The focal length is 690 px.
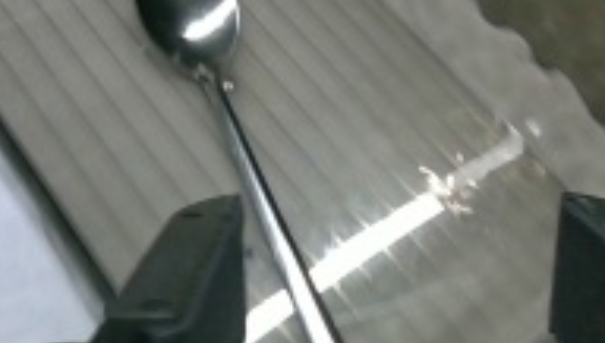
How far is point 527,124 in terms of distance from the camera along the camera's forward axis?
24.4 cm

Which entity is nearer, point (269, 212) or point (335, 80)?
point (269, 212)

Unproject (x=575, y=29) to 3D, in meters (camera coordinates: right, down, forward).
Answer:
(0.110, -0.057, 0.271)

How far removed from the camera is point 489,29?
26.5cm

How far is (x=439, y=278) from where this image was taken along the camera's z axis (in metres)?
0.209

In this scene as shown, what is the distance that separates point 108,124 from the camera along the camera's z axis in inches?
8.89

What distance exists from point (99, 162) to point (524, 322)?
5.54 inches

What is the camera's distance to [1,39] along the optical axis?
0.238 meters

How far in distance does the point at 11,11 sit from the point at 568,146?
0.661 feet

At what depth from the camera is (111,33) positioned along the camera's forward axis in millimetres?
245

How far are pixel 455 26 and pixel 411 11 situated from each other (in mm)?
18

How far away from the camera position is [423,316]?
202 millimetres

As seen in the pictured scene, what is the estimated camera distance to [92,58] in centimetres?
23.8

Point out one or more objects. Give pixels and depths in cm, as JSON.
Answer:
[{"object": "spoon", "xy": [222, 111], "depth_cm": 23.2}]

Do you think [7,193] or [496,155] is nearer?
[7,193]

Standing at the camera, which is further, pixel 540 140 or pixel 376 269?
pixel 540 140

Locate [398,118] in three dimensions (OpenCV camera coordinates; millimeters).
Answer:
(34, -19, 239)

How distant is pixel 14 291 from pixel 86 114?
0.201ft
